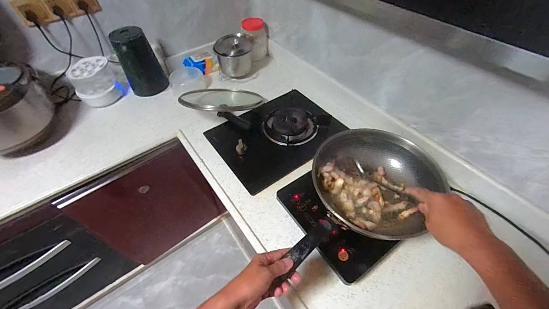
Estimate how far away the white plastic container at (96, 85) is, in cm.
100.2
